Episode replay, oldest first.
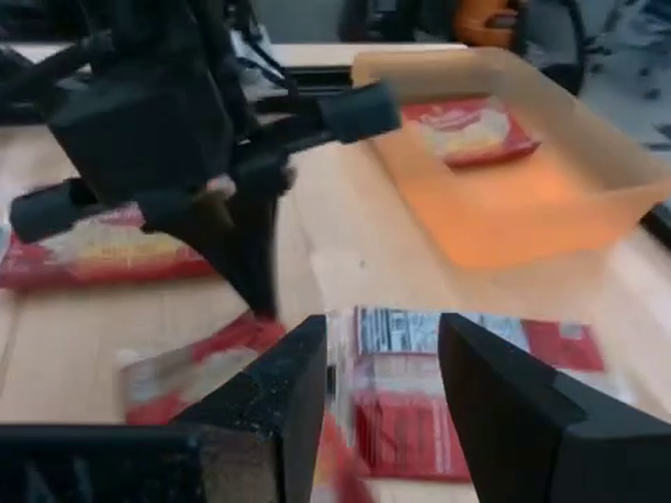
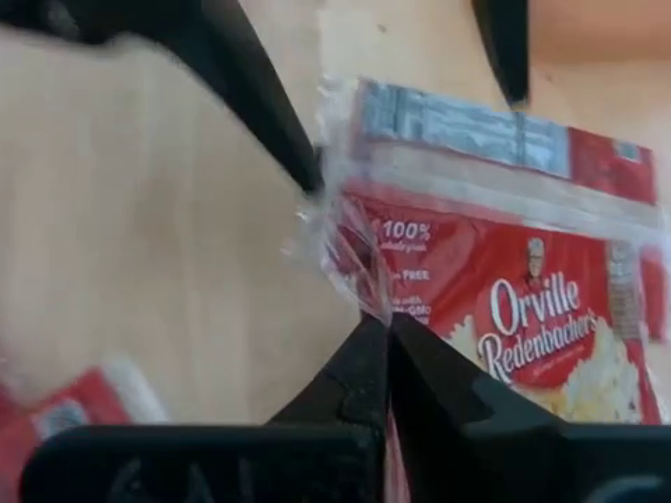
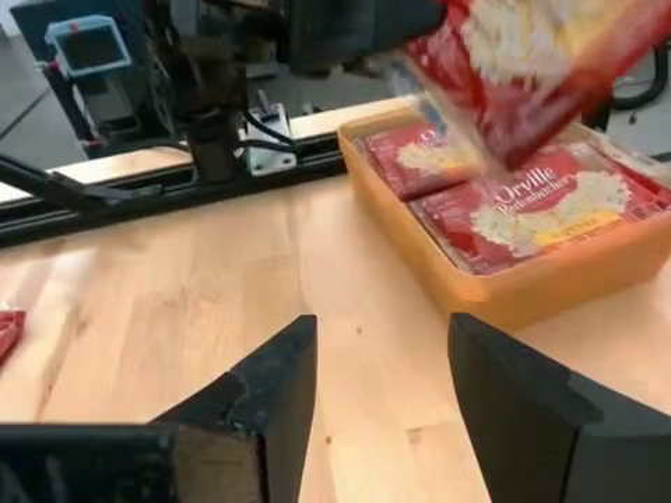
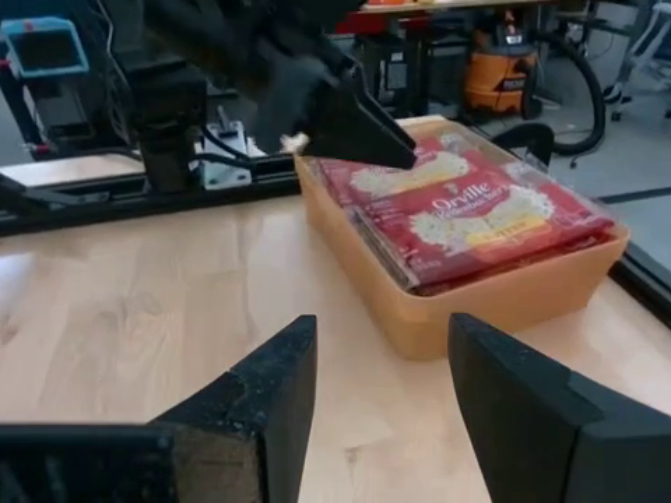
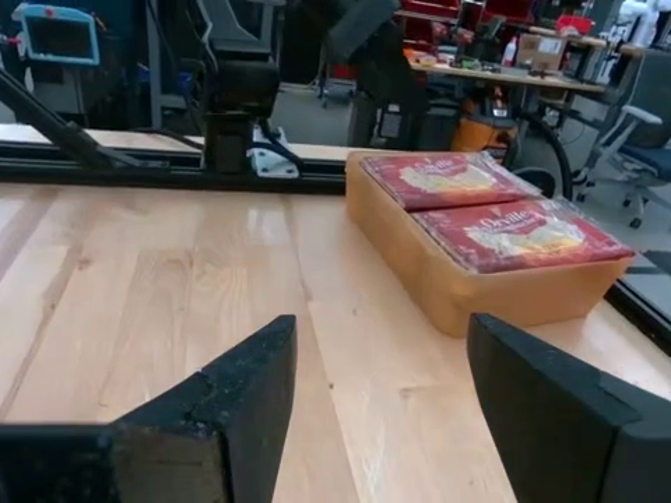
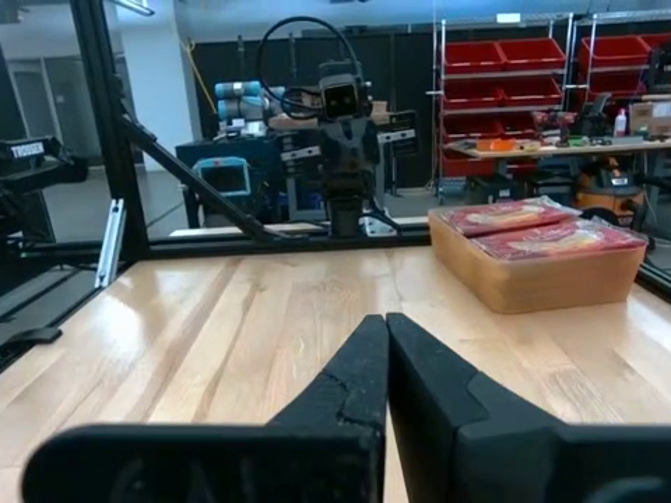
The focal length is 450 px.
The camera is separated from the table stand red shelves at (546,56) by 144.7 in.
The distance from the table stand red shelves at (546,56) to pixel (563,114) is 33.9 in.
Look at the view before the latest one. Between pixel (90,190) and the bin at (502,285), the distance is 16.6 in.
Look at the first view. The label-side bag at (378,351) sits 10.7 in from the camera.
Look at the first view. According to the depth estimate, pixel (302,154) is 16.8 in from the camera.
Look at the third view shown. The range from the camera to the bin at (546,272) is 10.6 in.
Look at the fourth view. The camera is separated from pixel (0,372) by 12.2 in.
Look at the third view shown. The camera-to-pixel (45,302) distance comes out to 15.5 in.
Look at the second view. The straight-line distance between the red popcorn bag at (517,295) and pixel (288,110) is 5.0 in.
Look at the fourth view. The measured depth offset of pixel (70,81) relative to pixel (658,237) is 16.7 in.
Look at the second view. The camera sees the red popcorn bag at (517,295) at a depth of 7.7 in.
